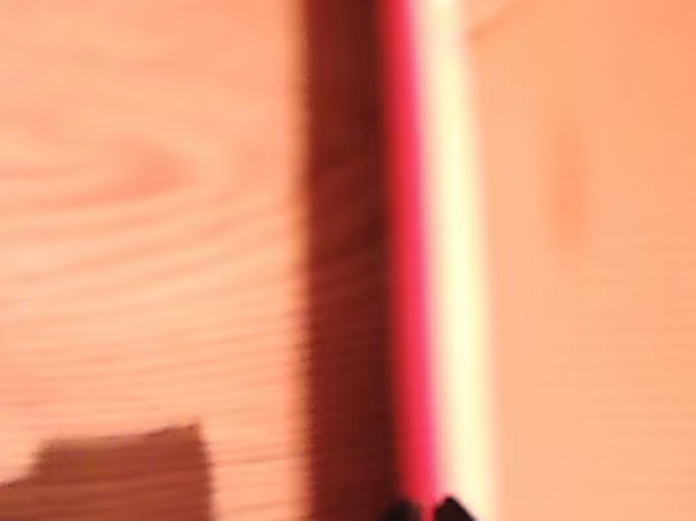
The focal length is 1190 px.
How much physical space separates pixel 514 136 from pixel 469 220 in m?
0.023

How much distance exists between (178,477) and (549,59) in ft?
0.415

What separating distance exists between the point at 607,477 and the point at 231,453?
0.077 meters

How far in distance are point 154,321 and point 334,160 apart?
2.43 inches

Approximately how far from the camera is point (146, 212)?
0.838 feet

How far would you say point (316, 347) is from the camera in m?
0.262

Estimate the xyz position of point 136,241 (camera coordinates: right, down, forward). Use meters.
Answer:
(-0.044, -0.004, 0.252)

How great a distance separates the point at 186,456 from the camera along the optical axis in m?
0.240

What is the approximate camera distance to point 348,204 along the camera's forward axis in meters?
0.279

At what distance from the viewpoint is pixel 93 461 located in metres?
0.232

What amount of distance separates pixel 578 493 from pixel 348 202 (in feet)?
0.283

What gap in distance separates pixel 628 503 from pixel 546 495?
0.65 inches

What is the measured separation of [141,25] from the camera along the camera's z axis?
0.272 meters

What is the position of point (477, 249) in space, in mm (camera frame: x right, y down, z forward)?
(28, -2, 259)

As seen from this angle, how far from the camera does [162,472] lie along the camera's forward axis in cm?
23.7

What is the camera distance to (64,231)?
0.246 m

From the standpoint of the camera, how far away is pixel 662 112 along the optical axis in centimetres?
27.1

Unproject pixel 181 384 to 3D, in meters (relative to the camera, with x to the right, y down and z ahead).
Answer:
(-0.034, 0.025, 0.245)
